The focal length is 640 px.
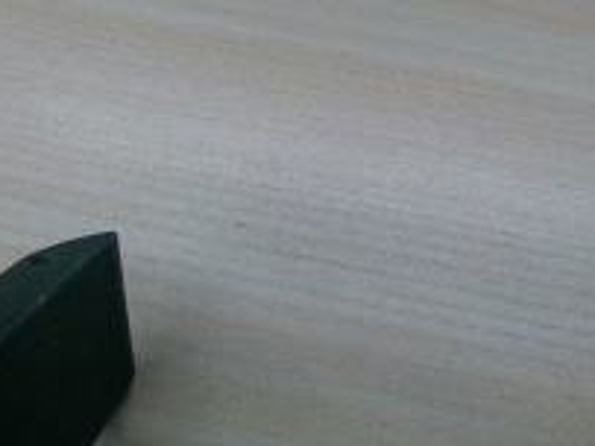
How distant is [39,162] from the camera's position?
0.157 meters

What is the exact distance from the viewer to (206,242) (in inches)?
5.71

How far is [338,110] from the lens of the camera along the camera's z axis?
15.7 cm

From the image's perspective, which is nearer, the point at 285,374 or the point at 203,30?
the point at 285,374

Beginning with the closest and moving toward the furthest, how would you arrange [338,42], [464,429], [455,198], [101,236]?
[101,236]
[464,429]
[455,198]
[338,42]

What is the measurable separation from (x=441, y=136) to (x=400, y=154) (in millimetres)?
11

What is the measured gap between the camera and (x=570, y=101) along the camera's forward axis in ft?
0.501

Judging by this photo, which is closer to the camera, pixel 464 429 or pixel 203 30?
pixel 464 429

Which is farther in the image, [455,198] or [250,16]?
[250,16]

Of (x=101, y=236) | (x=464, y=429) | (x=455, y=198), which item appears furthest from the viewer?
(x=455, y=198)

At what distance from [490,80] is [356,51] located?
1.40 inches

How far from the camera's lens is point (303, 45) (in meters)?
0.166

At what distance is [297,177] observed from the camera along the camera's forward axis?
150 millimetres

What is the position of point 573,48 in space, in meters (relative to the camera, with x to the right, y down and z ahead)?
(0.073, -0.046, 0.159)

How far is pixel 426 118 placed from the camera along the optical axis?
0.154 metres

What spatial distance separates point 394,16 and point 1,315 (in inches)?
5.06

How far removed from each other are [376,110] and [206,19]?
0.175 feet

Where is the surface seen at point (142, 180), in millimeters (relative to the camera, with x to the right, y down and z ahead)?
(-35, -10, 153)

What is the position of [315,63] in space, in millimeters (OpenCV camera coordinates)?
(5, -41, 163)

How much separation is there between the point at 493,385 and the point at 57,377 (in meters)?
0.083

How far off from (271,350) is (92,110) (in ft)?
0.249

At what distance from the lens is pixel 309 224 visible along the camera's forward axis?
0.474 ft

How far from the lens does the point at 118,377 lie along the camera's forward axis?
0.317 feet
